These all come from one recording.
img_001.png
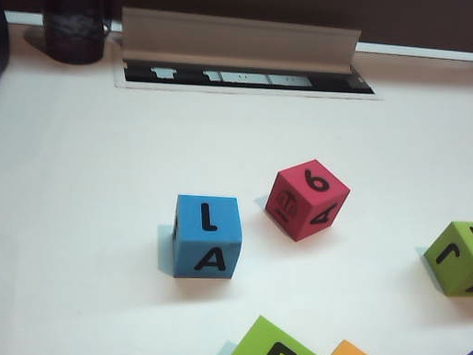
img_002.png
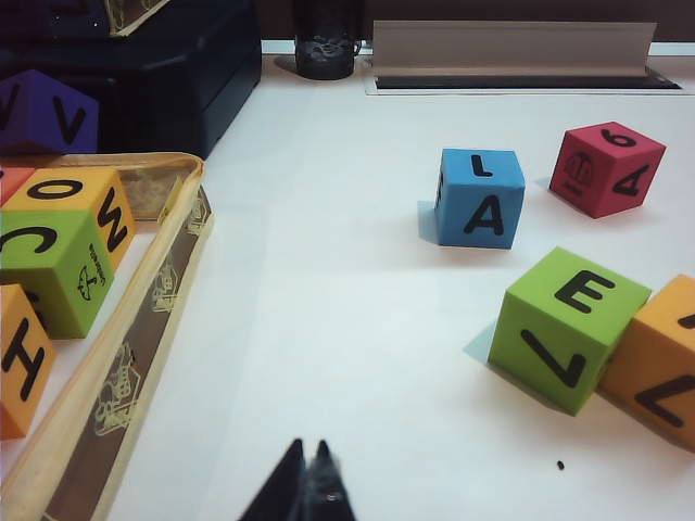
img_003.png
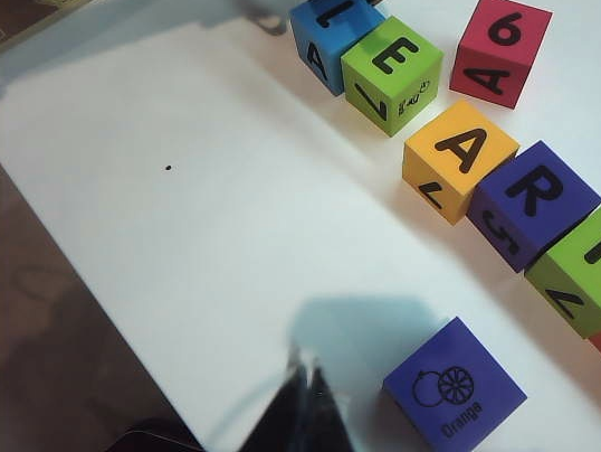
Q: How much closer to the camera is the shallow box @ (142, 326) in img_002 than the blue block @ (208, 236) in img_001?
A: 79 millimeters.
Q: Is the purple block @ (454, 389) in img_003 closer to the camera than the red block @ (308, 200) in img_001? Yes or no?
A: Yes.
